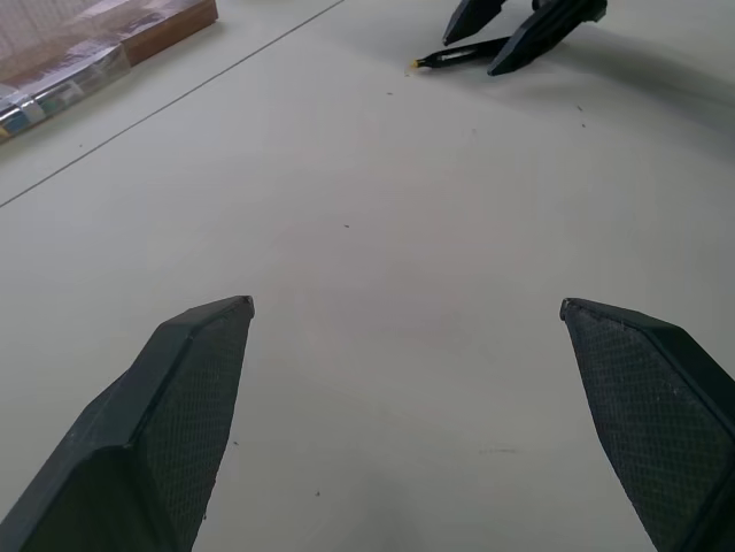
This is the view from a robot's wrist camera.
From the camera's point of view, which is nearer: the surface at <54, 159> or the marker at <459, 54>?
Answer:
Pretty sure it's the surface at <54, 159>.
Compute the depth of the surface at <683, 457> in camera coordinates. (in mm) No need to be exact.
Answer:
The surface at <683, 457> sits about 64 mm away.
Depth estimate for the surface at <583, 365>, please. (in mm) No need to be exact.
Answer:
Somewhere near 94 mm.
Camera-to-surface at <597, 424> range (mm)? No need to be exact.
Answer:
88 mm from the camera.
Estimate depth: the surface at <209, 326>. (in mm) No need to be exact.
Answer:
The depth is 77 mm.
Not the pixel distance, the real one: how far is the surface at <209, 326> from the marker at <459, 54> (mm)? No need to be exact.
Answer:
Around 300 mm, point to point.
